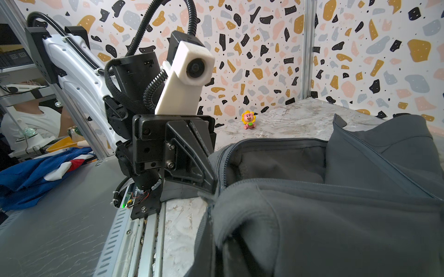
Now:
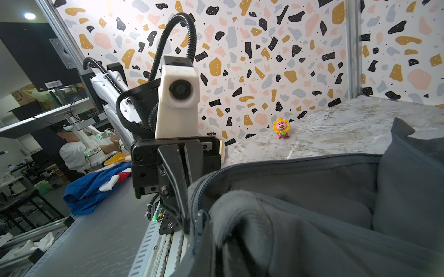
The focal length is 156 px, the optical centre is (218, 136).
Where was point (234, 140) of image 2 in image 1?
hidden
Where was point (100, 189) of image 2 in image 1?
[45, 178]
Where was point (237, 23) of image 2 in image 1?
[214, 13]
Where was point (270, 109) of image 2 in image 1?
[238, 102]
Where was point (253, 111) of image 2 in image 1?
[223, 102]
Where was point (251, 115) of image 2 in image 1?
[221, 105]
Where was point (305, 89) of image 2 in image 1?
[269, 87]
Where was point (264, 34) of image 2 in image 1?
[238, 29]
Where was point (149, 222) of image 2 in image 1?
[117, 209]
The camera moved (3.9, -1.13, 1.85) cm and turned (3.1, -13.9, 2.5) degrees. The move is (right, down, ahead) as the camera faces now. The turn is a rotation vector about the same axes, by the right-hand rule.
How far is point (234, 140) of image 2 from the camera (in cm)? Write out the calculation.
In image 1: hidden, so can't triangulate
Depth by eye ≈ 75.3 cm
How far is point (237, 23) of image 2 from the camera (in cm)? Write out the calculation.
In image 1: (214, 13)
Lens distortion: small, but non-square pixels can throw off triangulation
Depth by eye ≈ 60.2 cm
